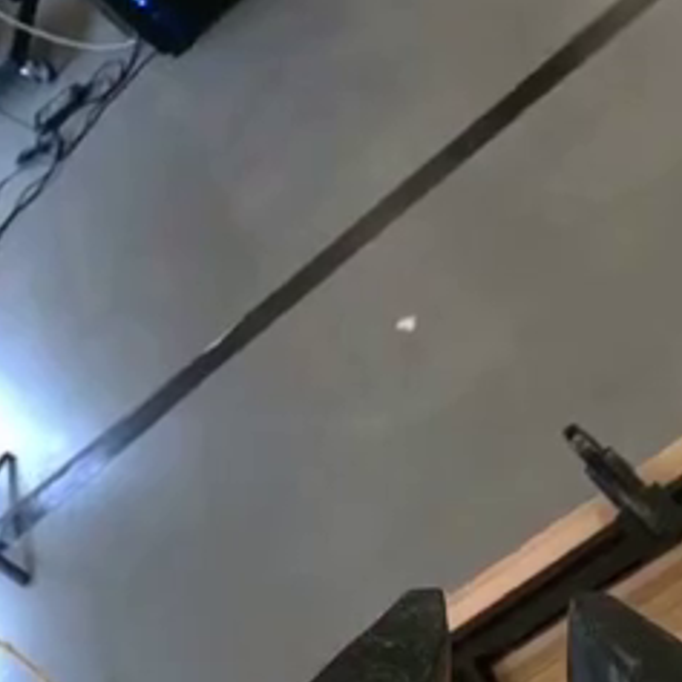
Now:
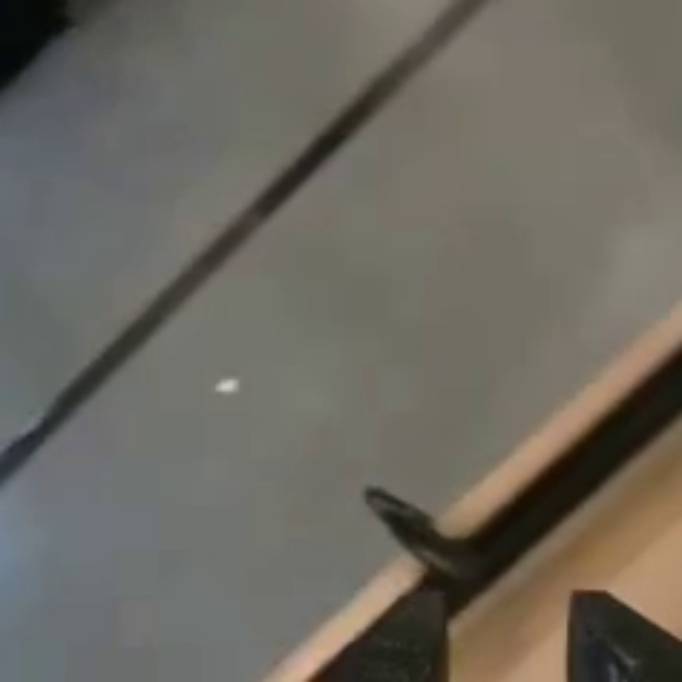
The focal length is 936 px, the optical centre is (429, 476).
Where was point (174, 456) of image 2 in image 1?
[346, 387]
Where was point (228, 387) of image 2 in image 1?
[410, 323]
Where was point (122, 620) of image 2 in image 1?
[280, 539]
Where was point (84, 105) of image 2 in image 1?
[296, 36]
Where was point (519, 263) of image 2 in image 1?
out of view
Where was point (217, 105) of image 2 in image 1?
[425, 42]
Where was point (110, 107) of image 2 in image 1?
[321, 40]
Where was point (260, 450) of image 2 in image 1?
[431, 391]
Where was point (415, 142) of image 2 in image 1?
[624, 92]
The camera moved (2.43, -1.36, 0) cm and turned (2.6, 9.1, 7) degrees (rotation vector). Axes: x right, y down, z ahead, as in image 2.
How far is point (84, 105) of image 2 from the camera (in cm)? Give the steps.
In image 1: (296, 36)
Lens distortion: small
Corrected for the turn = (296, 36) rotated by (-2.6, -9.1, -7) degrees = (92, 99)
Shift in x = 92 - 84 = 8 px, too small to triangulate
Depth by eye ≈ 236.5 cm
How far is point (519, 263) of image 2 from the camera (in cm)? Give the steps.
In image 1: out of view, so can't triangulate
Depth by eye ≈ 158.8 cm
